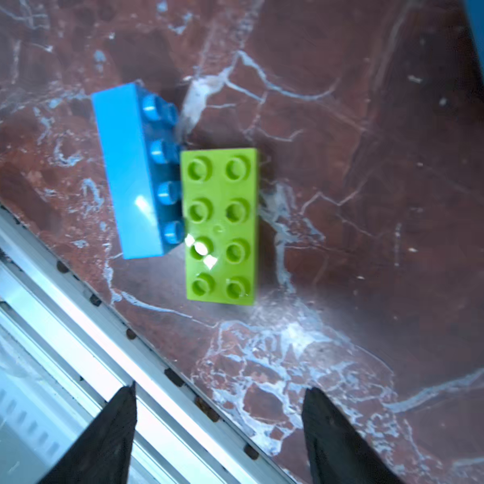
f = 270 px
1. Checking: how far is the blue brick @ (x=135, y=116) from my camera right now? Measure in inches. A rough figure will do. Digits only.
4
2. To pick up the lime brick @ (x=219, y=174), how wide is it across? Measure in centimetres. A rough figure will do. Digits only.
3
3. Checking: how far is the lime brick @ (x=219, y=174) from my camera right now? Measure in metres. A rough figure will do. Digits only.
0.11
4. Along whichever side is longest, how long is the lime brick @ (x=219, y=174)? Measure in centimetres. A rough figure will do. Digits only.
6
